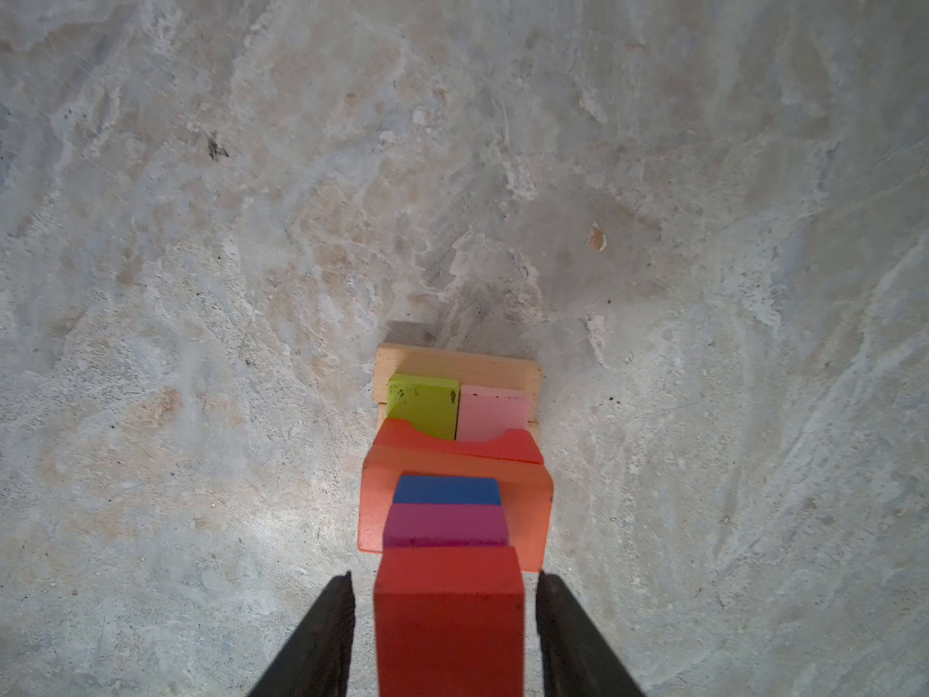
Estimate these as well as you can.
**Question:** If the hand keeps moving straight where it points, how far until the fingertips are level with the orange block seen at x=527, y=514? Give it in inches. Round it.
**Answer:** 1 inch

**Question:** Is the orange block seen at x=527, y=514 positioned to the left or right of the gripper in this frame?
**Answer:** right

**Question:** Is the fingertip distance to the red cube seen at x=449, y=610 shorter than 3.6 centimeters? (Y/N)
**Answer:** Y

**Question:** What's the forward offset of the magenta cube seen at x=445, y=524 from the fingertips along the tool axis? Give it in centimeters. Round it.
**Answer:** 1 centimeter

